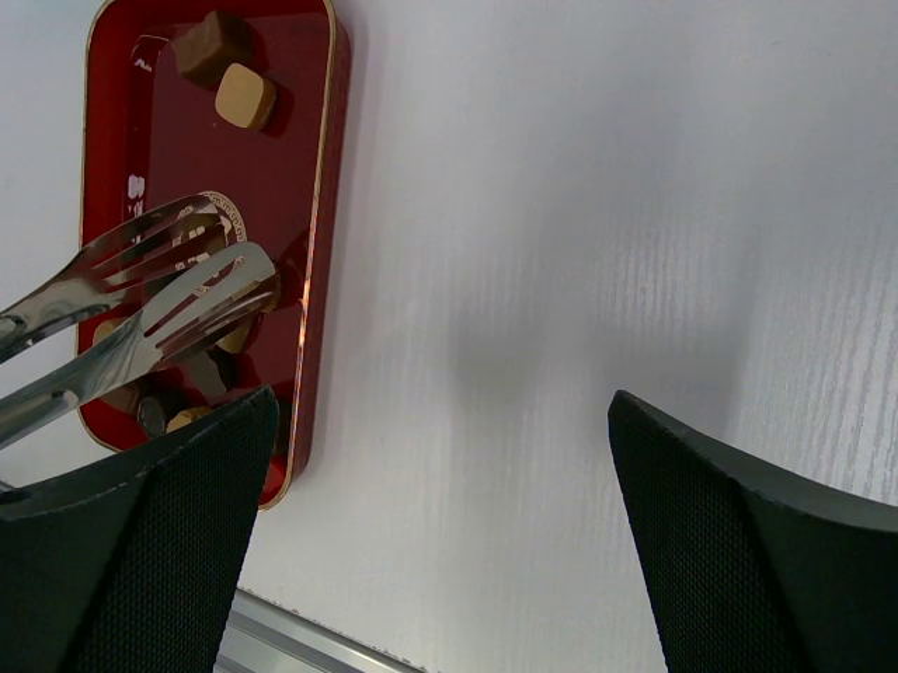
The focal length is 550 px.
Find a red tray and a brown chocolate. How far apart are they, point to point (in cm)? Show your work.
Red tray: at (160, 146), depth ≈ 29.4 cm
Brown chocolate: at (216, 42), depth ≈ 25.1 cm
Gap across the image ≈ 5.9 cm
Depth gap = 29.4 - 25.1 = 4.3 cm
Straight-line distance = √(gap across the image² + depth gap²) = √(5.9² + 4.3²) = 7.3 cm
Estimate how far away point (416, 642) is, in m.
0.243
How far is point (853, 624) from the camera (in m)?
0.062
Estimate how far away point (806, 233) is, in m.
0.166
